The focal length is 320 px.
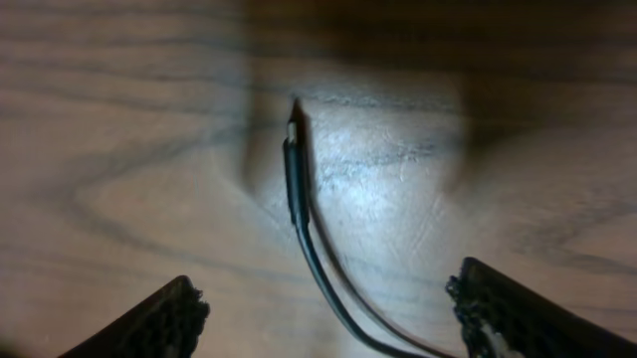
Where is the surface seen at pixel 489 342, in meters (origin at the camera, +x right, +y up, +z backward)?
(0.044, -0.042, -0.080)

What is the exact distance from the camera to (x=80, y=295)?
17.6 cm

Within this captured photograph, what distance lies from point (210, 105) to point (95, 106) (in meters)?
0.043

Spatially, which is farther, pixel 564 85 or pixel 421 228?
pixel 421 228

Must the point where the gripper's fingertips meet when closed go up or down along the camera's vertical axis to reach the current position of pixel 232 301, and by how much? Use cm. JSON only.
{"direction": "down", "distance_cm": 2.7}

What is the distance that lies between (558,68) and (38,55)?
156mm

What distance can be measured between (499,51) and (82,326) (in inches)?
9.93

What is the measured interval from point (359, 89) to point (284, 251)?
74 mm

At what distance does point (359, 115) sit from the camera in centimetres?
9.9

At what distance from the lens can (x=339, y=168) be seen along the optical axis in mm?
110

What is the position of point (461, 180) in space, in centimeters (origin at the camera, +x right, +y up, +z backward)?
(4.8, -0.1, -10.6)

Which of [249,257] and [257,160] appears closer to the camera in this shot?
[257,160]

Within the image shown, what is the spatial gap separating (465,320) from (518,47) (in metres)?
0.074

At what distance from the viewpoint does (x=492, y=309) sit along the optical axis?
2.87 inches

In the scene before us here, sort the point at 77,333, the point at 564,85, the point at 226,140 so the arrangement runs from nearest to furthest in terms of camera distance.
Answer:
the point at 564,85 < the point at 226,140 < the point at 77,333

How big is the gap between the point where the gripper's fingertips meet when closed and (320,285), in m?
0.037

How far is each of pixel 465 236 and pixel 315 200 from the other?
0.186 ft

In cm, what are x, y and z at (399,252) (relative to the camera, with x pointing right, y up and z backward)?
(3.3, -2.9, -12.7)

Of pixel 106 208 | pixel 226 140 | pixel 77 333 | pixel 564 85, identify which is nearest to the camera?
pixel 564 85

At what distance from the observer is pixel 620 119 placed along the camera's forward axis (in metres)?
0.090

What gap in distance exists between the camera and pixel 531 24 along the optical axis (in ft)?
0.265

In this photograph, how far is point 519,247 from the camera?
0.117m

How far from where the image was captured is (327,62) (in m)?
0.092

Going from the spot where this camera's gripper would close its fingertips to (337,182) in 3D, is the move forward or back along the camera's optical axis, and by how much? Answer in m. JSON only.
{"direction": "forward", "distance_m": 0.019}

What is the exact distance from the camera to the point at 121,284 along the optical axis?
165 mm

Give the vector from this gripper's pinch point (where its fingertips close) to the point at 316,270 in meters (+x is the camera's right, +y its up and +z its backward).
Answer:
(0.000, -0.001, -0.031)
